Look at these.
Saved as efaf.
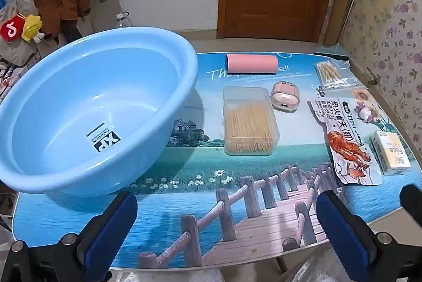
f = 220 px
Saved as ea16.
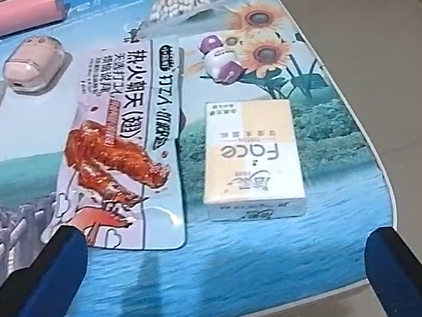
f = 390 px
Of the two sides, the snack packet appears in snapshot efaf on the right.
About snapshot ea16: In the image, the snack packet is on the left.
